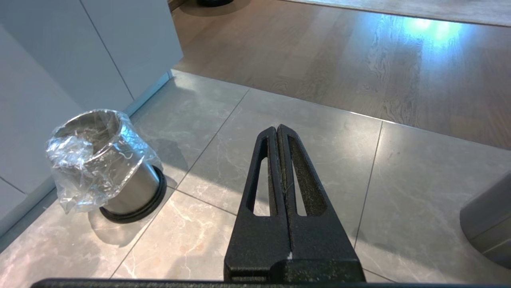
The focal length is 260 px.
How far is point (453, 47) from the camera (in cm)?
130.3
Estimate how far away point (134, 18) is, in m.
0.915
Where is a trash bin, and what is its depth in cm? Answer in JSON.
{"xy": [109, 177], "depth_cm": 64.0}
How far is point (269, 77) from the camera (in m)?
1.232
